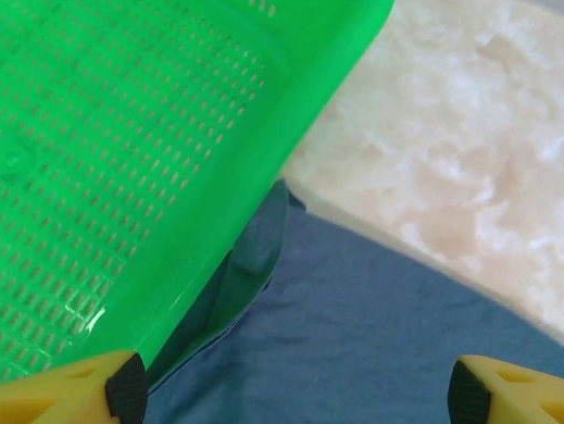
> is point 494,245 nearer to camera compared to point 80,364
Nope
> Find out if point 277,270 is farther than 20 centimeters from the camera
Yep
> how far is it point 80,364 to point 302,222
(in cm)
It's about 17.6 centimeters.
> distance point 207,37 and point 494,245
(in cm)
About 22.4 centimeters, straight-line.
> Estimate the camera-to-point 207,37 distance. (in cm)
Point 207,37 sits about 27.1 centimeters away.
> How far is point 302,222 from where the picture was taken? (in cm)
25.1 centimeters, roughly.
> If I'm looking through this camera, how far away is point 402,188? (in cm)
Somewhere near 26.7 centimeters.
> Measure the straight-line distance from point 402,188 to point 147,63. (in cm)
approx 17.5 centimeters
